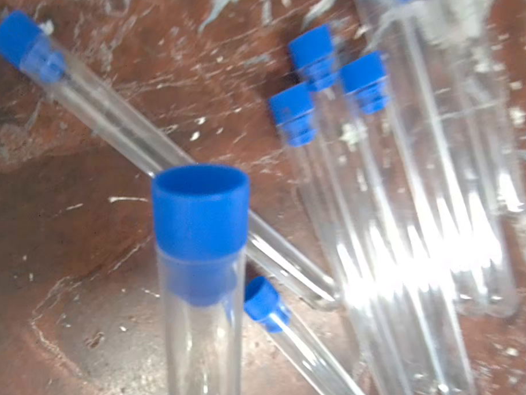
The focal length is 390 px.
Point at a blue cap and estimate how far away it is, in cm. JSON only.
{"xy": [21, 41], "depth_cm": 12.9}
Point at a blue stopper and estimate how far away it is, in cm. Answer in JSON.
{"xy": [266, 310], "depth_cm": 15.7}
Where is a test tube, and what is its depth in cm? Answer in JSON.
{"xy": [74, 86], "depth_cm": 14.1}
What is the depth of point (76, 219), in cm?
15.3
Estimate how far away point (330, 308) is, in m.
0.175
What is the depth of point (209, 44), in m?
0.151
